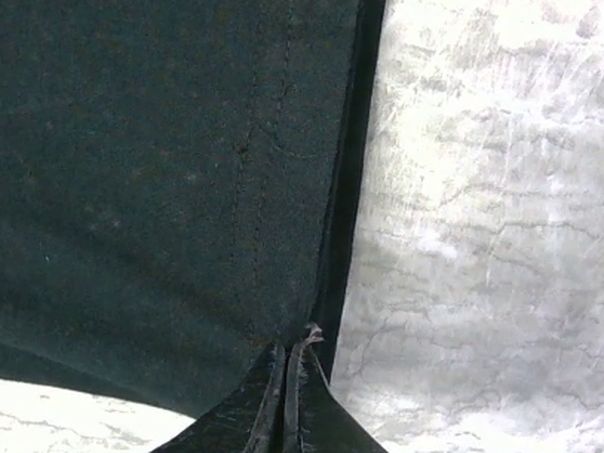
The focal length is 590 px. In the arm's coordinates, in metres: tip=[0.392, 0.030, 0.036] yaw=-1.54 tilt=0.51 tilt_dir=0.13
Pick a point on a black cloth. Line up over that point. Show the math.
Black cloth: at (82, 143)
Spot straight below the gripper: (295, 326)
Error right in the picture ≈ -0.055 m
Error up in the picture ≈ 0.051 m
Picture right, in the arm's axes = (cos(yaw), sin(yaw)) = (cos(-1.54), sin(-1.54)) = (0.031, -1.000)
Picture up, in the arm's axes = (-sin(yaw), cos(yaw)) = (1.000, 0.031)
Move = error right × picture right + error up × picture up = -0.055 × (0.031, -1.000) + 0.051 × (1.000, 0.031) = (0.049, 0.057) m
Goal = tip + move = (0.392, 0.030) + (0.049, 0.057) = (0.441, 0.087) m
Length of the move = √(0.049² + 0.057²) = 0.075 m
Lined up already (within 0.02 m)? 0.075 ≥ 0.02, so no
